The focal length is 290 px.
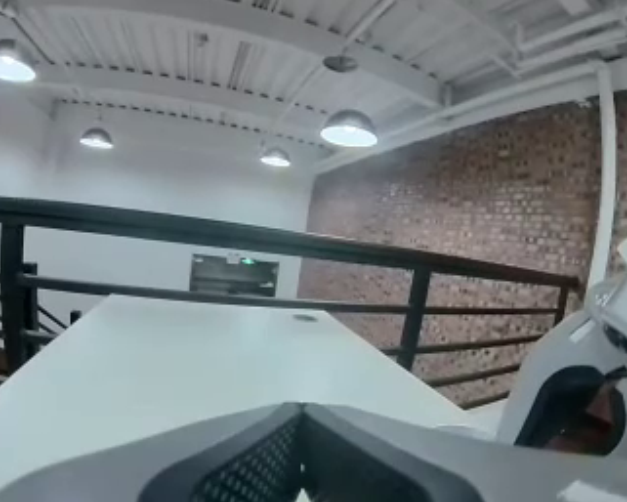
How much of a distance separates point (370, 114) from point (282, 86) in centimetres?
144.8

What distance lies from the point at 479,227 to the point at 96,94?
6.300 meters

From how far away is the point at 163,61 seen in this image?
10.985ft

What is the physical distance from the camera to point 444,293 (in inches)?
116.31

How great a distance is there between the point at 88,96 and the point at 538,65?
21.519ft

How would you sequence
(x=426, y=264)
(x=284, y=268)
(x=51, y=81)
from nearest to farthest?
(x=426, y=264), (x=51, y=81), (x=284, y=268)

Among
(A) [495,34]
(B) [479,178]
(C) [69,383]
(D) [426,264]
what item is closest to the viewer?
(C) [69,383]

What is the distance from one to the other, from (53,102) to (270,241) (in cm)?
652.1

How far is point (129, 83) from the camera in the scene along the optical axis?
3.577 m

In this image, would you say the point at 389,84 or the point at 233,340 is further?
the point at 389,84

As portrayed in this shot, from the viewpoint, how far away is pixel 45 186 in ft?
14.387

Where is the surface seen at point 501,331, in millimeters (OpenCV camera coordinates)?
(1644, 691, 2305)

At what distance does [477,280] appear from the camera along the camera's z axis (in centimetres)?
261.4

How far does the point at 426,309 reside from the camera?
1198 millimetres

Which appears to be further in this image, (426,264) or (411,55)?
(411,55)

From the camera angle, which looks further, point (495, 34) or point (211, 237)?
point (495, 34)

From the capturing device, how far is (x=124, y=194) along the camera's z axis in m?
5.005

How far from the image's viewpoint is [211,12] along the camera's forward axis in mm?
2139

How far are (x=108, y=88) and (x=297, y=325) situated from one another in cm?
481.2

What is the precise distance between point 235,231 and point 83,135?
15.590 feet

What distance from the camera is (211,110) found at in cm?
496.9

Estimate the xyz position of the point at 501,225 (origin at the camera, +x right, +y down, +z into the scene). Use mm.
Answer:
(1706, -235, 2450)

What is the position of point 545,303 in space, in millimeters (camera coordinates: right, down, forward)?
(1835, 405, 1985)
